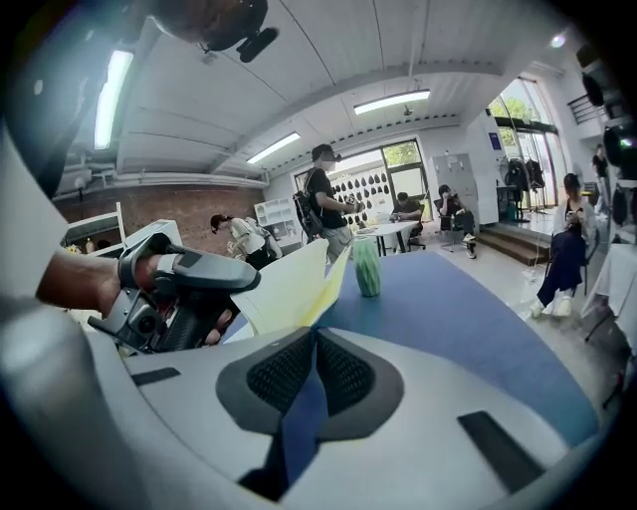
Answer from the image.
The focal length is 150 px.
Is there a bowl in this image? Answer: Nope.
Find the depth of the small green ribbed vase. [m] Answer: About 0.32 m.
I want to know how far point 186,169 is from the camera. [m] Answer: About 2.64 m.
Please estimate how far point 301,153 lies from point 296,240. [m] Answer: About 2.59 m.
